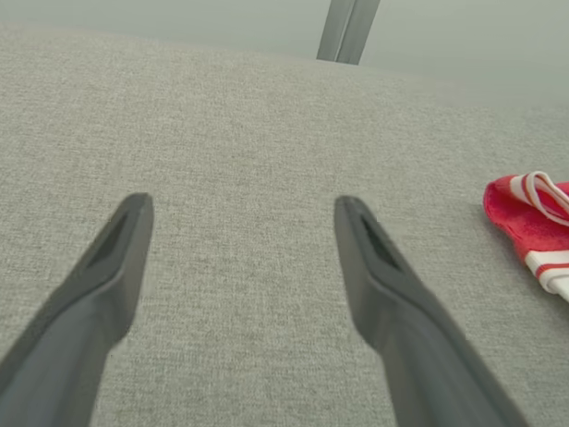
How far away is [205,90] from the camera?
1.113 ft

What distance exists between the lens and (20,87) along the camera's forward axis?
0.296 meters

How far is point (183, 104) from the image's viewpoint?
1.038 feet

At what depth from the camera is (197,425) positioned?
167 millimetres

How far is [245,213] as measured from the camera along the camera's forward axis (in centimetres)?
24.5

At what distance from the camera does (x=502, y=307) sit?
23.8cm

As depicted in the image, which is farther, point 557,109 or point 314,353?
point 557,109

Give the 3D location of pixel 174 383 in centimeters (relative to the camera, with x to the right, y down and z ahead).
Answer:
(-4.3, 6.6, 17.5)

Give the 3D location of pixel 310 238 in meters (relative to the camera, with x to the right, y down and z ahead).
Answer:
(0.014, 0.013, 0.242)

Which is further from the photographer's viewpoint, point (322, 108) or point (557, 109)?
point (557, 109)

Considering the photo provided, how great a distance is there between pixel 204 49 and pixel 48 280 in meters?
0.293

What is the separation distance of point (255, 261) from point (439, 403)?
161 mm

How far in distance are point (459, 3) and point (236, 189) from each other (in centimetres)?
63.9

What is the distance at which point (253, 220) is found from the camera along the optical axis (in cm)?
24.3

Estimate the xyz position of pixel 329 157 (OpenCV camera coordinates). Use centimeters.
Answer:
(3.0, -3.8, 30.1)

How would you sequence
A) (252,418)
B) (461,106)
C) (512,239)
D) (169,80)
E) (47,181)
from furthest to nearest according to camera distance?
(461,106) > (169,80) > (512,239) > (47,181) > (252,418)

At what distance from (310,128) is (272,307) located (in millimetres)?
158

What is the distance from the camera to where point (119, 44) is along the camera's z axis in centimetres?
38.5

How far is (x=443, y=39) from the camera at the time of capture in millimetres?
759

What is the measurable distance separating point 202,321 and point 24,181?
0.128 meters

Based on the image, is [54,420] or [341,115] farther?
[341,115]

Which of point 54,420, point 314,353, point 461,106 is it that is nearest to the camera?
point 54,420

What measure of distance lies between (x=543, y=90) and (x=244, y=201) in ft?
2.587
